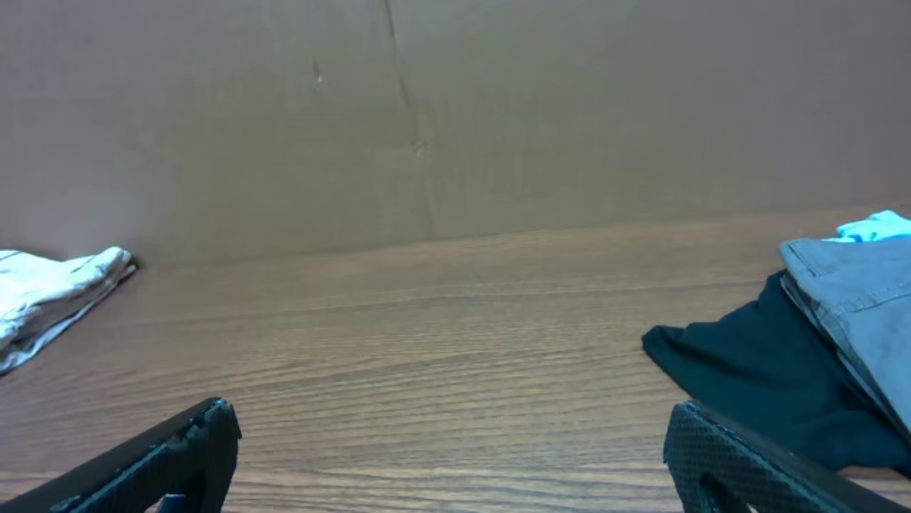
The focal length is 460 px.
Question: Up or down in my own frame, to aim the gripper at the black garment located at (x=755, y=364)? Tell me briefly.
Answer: It's down in the gripper's frame.

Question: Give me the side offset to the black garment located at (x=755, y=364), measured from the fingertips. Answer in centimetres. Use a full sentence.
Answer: I need to move sideways to line up with the black garment, and the move is 22.3 centimetres right.

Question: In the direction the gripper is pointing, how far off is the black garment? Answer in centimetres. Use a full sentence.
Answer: The axial distance from the jaws to the black garment is 20.5 centimetres.

